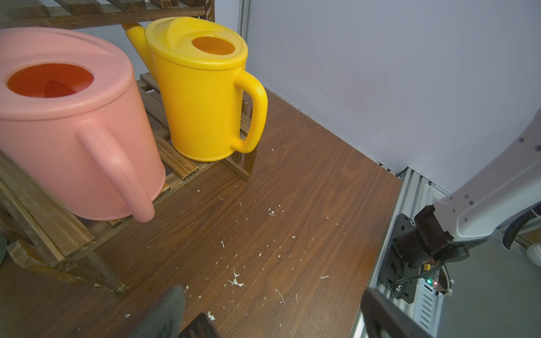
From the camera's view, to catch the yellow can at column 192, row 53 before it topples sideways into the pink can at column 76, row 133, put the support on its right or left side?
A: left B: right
A

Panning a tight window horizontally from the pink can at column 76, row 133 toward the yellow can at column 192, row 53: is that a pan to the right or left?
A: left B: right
B

